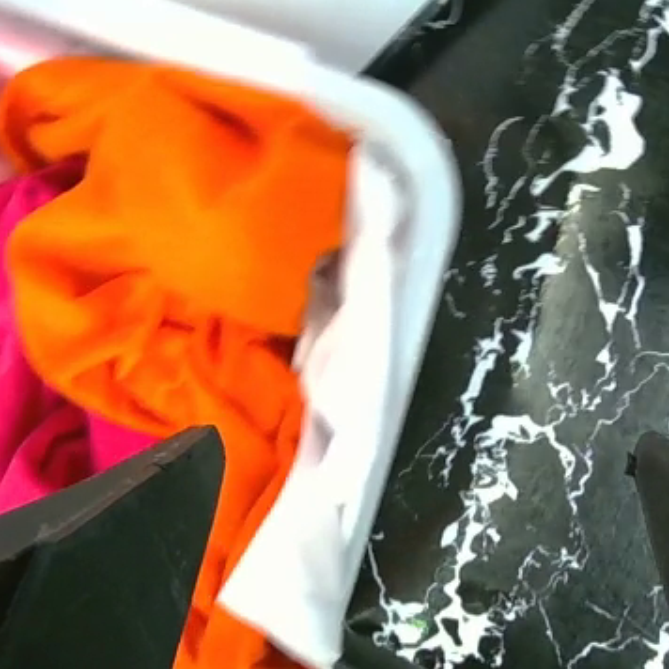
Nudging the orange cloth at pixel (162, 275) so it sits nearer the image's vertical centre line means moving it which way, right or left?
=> right
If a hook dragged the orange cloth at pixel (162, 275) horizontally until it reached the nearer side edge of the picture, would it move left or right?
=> left
